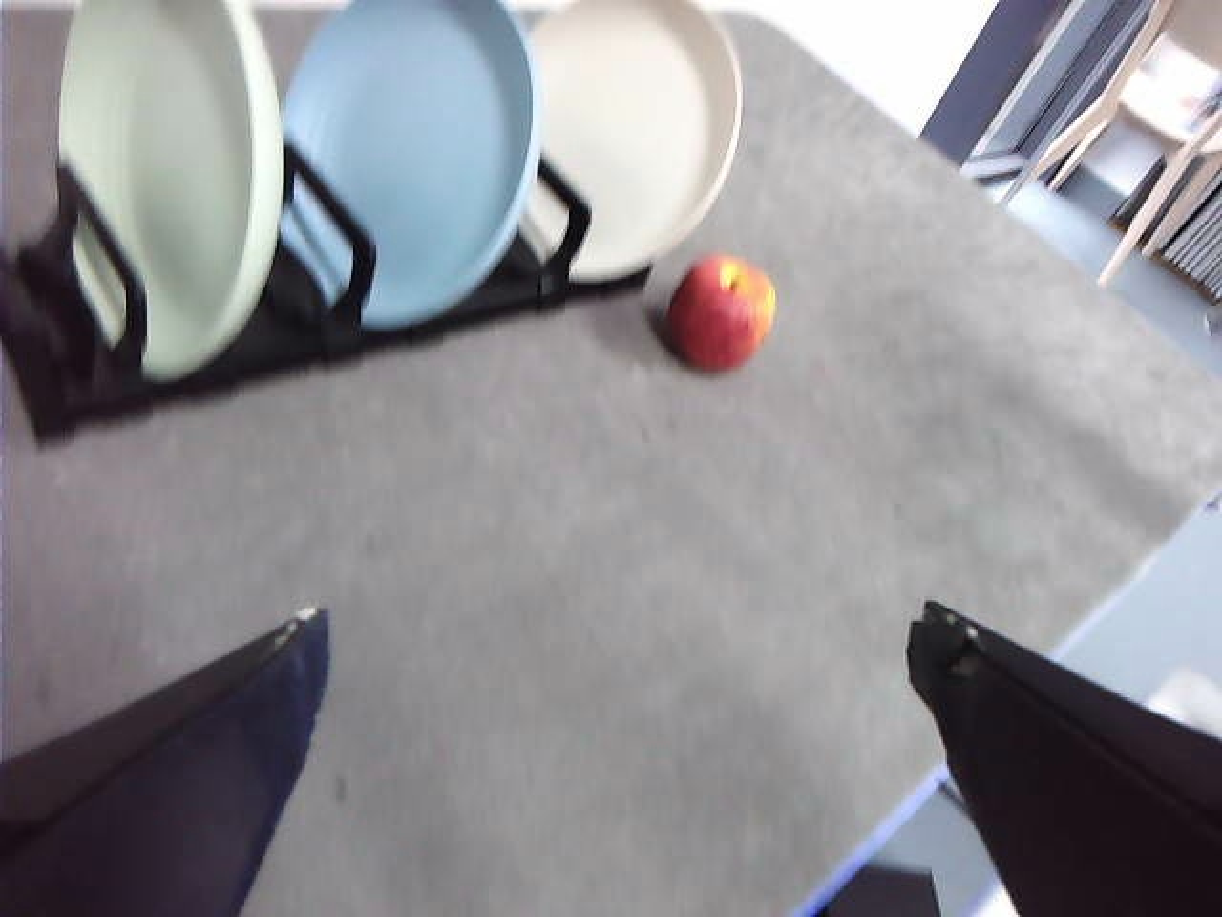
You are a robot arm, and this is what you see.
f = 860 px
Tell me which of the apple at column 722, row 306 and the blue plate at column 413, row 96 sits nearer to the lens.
The blue plate is closer.

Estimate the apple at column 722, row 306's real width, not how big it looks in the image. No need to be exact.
Looks like 0.07 m.

